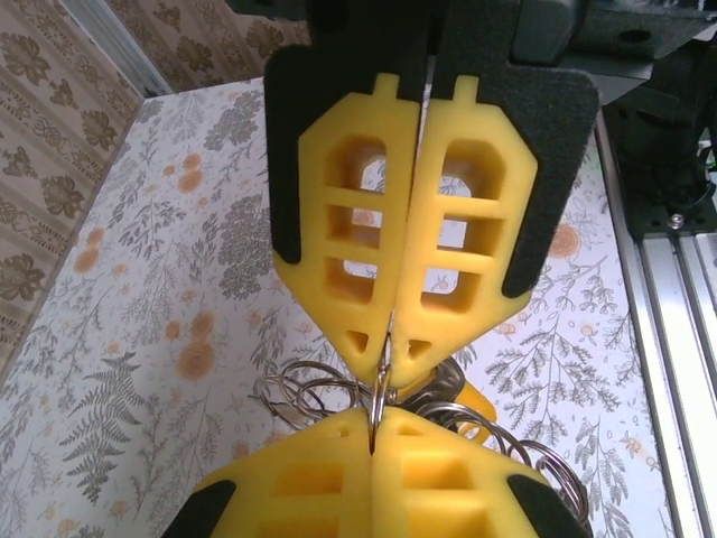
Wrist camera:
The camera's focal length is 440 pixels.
Which of these is closer to the viewer: pixel <138, 145> or pixel <520, 379>?
Pixel <520, 379>.
Report the depth value at pixel <303, 202>.
0.081 m.
Is the camera closer to pixel <455, 339> than to pixel <476, 386>?
Yes.
